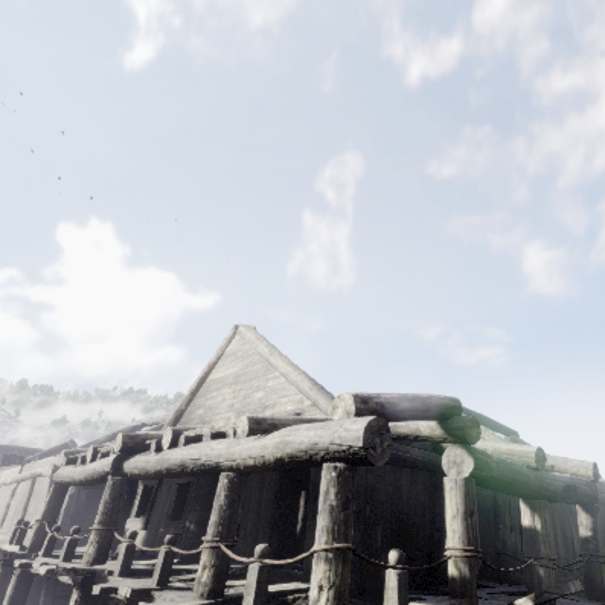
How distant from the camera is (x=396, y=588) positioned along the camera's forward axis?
5183 millimetres

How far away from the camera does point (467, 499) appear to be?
641 centimetres

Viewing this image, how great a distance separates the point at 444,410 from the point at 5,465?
26366 millimetres

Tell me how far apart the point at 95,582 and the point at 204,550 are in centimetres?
377

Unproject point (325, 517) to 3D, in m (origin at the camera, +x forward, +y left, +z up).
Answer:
(5.12, -0.26, -2.43)

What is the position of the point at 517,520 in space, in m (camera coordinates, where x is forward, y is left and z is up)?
(10.93, -5.30, -5.45)

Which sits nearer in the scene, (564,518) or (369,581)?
(369,581)

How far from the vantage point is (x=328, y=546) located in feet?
16.0

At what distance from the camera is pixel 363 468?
27.0 feet

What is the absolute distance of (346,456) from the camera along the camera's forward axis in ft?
17.6

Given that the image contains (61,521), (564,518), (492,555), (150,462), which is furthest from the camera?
(61,521)

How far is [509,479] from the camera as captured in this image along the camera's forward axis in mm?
7160

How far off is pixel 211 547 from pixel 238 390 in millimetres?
6083

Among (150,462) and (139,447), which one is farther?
(139,447)

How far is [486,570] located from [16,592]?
1157cm

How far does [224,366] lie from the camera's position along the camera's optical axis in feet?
44.3

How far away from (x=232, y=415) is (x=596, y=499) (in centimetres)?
851

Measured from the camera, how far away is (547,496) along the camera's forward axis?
7.81 m

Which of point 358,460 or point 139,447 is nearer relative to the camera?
point 358,460

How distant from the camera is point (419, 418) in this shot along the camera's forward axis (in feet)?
22.2

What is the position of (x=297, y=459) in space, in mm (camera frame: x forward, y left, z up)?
(5992, 48, -2056)

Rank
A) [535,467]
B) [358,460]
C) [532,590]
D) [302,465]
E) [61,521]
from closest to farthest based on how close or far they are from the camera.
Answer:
[358,460], [302,465], [532,590], [535,467], [61,521]

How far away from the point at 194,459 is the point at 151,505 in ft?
21.1
